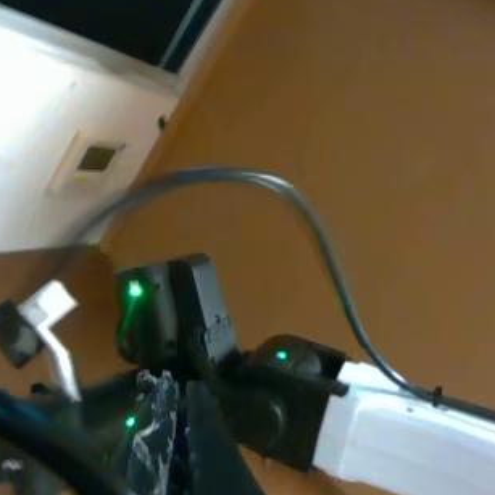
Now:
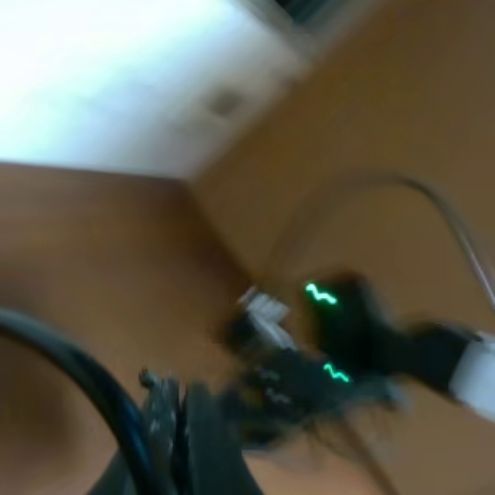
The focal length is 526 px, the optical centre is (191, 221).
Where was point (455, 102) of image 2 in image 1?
[325, 98]
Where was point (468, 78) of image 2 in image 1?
[330, 72]
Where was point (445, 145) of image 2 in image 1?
[329, 143]
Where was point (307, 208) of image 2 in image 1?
[220, 242]
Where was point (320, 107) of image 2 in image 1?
[205, 138]
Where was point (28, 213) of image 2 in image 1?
out of view
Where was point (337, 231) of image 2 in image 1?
[254, 257]
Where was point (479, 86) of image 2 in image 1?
[342, 76]
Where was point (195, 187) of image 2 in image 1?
[109, 249]
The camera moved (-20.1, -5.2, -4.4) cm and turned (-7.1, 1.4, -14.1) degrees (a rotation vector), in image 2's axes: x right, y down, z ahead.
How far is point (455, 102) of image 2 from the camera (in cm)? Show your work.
In image 1: (325, 98)
Lens distortion: small
Corrected for the turn = (325, 98) rotated by (7.1, -1.4, 14.1) degrees = (350, 65)
Shift in x = 350 - 455 = -105 px
Pixels from centre = 350 - 191 = 159 px
Depth = (focal length * move right - pixels from centre * move ahead) / shift = (526 * (-20.1) - 159 * (-4.4)) / (-105) = (-10572.6 - (-699.6)) / (-105) = -9873 / (-105) = 94.0 cm
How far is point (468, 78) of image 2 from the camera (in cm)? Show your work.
In image 1: (330, 72)
Lens distortion: small
Corrected for the turn = (330, 72) rotated by (7.1, -1.4, 14.1) degrees = (363, 40)
Shift in x = 363 - 468 = -105 px
Pixels from centre = 363 - 191 = 172 px
Depth = (focal length * move right - pixels from centre * move ahead) / shift = (526 * (-20.1) - 172 * (-4.4)) / (-105) = (-10572.6 - (-756.8)) / (-105) = -9815.8 / (-105) = 93.5 cm
